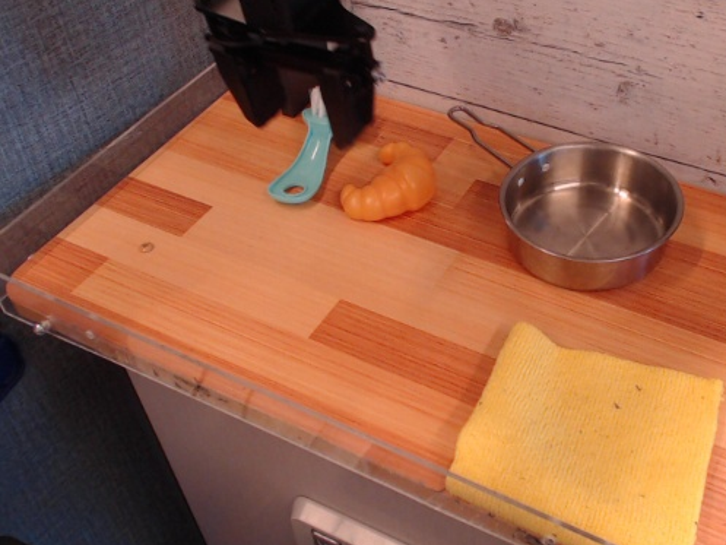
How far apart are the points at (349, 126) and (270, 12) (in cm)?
6.5
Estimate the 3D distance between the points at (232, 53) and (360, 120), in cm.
7.0
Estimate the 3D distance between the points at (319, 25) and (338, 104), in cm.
3.7
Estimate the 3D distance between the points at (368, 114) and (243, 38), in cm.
7.3
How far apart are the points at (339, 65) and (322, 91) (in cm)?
1.8
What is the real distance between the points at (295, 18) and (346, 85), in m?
0.038
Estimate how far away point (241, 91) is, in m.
0.457
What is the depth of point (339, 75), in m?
0.415
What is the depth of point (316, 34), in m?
0.410
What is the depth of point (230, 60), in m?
0.444
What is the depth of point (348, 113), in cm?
43.3
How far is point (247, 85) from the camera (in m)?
0.458
